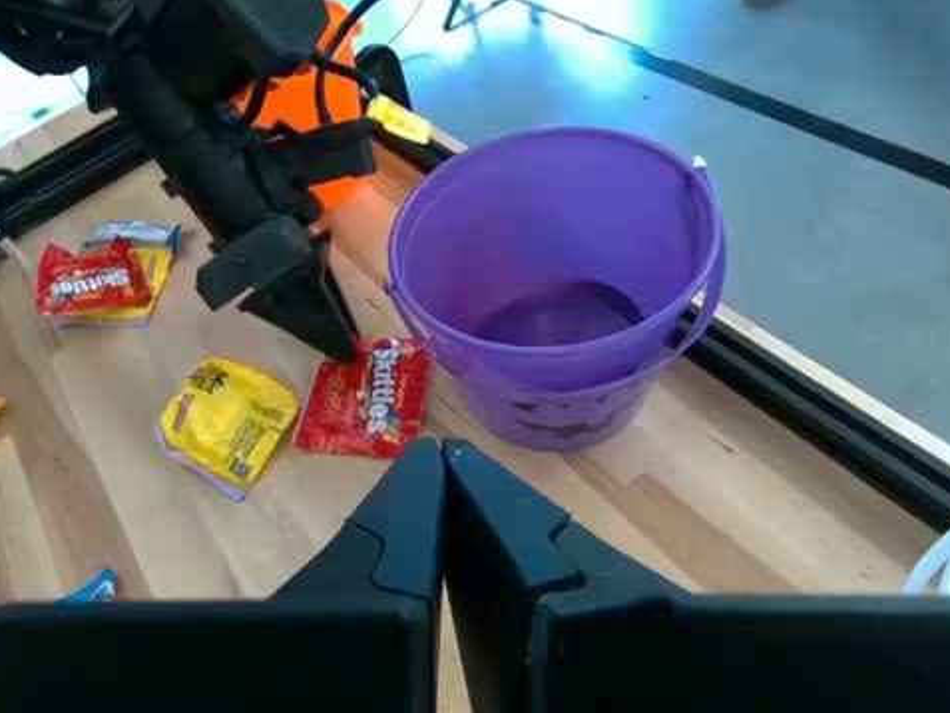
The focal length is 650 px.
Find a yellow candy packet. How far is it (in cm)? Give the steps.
Location: (228, 415)
Endpoints: (194, 469), (258, 371)
Apparent size = √((258 - 194)² + (469 - 371)²) = 117 px
Real size ≈ 7.1 cm
Depth = focal length · real size / apparent size = 650 · 7.1 / 117 = 39.4 cm
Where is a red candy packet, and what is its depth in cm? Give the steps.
Location: (365, 405)
Endpoints: (311, 391), (424, 401)
Apparent size = √((424 - 311)² + (401 - 391)²) = 113 px
Real size ≈ 7.3 cm
Depth = focal length · real size / apparent size = 650 · 7.3 / 113 = 42.0 cm
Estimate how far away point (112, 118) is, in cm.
65.0
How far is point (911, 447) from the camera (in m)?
0.30
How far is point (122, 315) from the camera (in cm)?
49.0
